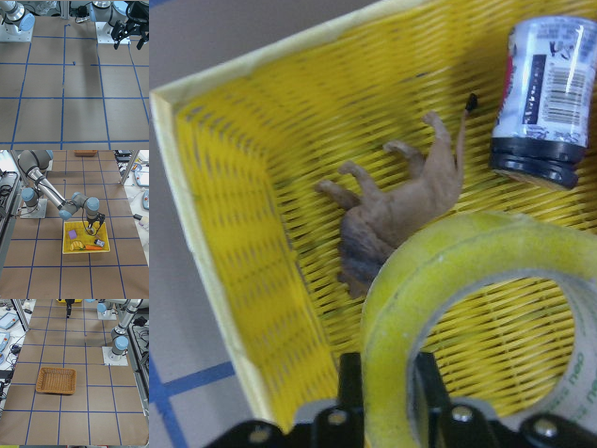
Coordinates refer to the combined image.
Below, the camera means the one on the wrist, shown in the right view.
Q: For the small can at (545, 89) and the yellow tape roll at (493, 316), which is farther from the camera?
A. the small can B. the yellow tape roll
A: B. the yellow tape roll
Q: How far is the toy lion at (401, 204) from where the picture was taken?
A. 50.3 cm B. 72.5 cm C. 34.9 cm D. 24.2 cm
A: D. 24.2 cm
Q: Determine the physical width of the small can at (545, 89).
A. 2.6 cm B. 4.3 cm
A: B. 4.3 cm
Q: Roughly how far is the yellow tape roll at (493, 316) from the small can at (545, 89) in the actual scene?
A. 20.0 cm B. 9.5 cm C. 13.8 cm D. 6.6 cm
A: C. 13.8 cm
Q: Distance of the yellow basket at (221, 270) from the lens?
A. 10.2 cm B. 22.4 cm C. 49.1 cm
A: B. 22.4 cm
